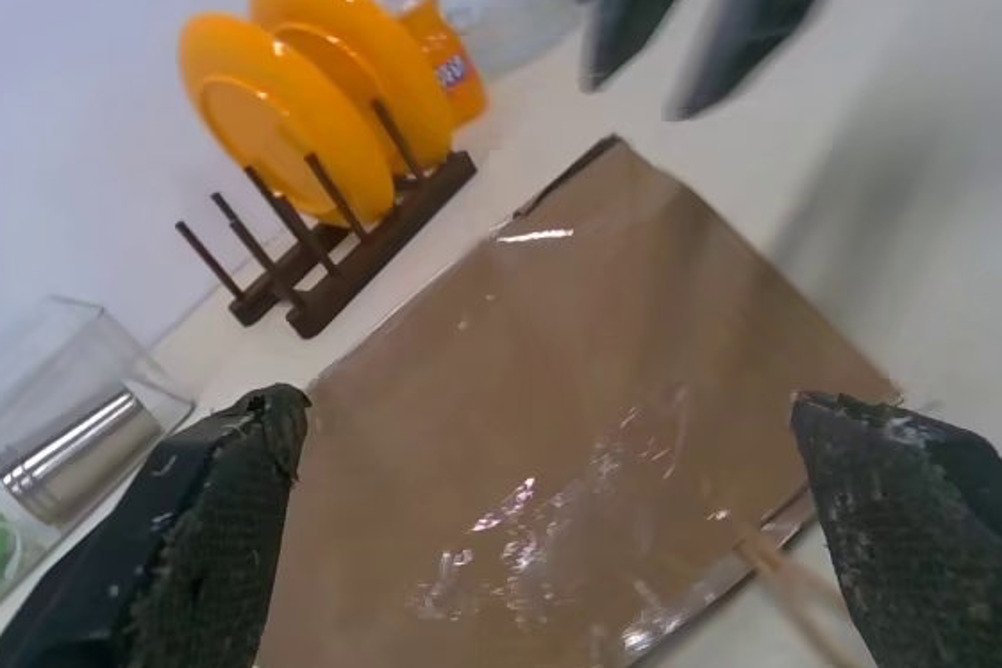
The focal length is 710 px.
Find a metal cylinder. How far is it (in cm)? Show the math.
Position in the image: (63, 467)
Edges: (57, 418), (102, 493)
Size in the image = √((102 - 57)² + (493 - 418)²) = 87 px
True size ≈ 5.7 cm
Distance = focal length · true size / size in the image = 710 · 5.7 / 87 = 46.5 cm
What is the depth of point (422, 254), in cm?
51.0
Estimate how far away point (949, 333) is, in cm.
24.6
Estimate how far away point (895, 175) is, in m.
0.322
